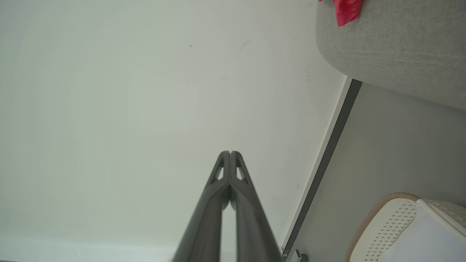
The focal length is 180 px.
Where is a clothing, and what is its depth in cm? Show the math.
Position in the image: (346, 11)
Edge pixels: (335, 13), (359, 13)
Span in pixels = 359 - 335 = 24 px
Actual span ~ 2.9 cm
Depth = focal length * actual span / span in pixels = 180 * 2.9 / 24 = 21.8 cm
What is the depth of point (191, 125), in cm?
66.5
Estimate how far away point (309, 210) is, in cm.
90.9
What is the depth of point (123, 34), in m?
0.512
